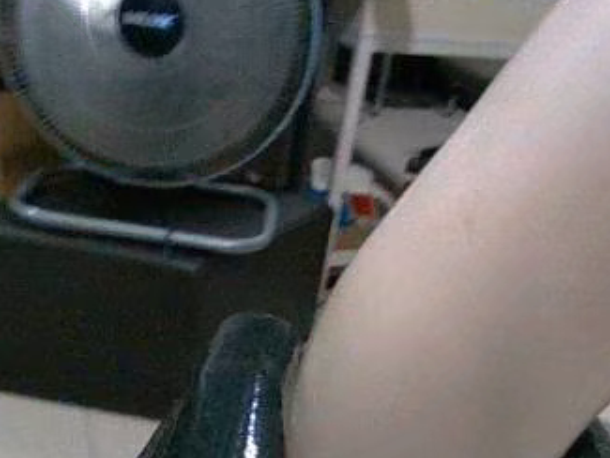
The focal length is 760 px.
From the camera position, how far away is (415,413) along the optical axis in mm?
60

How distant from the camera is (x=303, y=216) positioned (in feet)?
4.000

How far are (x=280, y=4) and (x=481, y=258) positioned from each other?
100.0cm

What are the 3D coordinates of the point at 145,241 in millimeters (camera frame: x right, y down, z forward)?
(-220, 18, 1051)

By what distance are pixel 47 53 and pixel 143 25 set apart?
0.436ft

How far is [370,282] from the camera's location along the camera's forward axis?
0.210ft

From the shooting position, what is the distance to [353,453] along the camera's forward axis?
0.062 metres

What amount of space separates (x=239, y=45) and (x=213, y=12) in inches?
2.11

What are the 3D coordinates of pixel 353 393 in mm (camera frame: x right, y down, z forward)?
(4, 14, 62)

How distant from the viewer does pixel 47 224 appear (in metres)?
1.044

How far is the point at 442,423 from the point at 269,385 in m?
0.017

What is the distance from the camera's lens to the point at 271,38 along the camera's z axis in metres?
1.018

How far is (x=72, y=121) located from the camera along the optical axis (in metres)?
1.018

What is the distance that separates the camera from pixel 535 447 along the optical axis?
5.9 cm

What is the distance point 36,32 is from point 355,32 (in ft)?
1.771

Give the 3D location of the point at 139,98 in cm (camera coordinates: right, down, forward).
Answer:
(-21.7, -17.1, 101.0)

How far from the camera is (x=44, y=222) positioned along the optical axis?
1043mm
